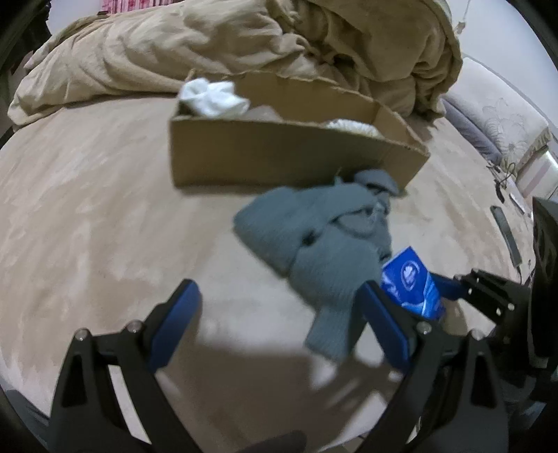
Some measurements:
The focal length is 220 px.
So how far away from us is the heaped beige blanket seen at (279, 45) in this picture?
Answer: 252 millimetres
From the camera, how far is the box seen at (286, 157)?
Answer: 160 millimetres
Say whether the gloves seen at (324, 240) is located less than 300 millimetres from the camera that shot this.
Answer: yes
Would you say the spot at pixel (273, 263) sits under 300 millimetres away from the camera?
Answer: yes
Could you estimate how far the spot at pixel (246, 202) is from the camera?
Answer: 172 millimetres
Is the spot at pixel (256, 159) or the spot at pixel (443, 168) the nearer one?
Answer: the spot at pixel (256, 159)
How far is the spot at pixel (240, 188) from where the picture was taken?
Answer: 179 millimetres
